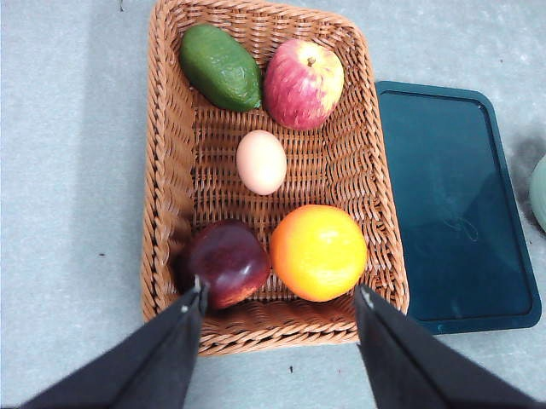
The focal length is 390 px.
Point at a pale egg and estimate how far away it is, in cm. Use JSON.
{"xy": [262, 163], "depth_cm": 32.2}
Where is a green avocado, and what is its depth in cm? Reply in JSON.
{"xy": [220, 67], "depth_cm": 32.8}
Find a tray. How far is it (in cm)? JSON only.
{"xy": [452, 205], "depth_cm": 41.5}
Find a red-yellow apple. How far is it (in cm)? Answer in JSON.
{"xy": [304, 83], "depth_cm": 32.2}
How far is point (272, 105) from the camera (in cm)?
34.9
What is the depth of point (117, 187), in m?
0.336
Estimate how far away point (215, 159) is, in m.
0.357
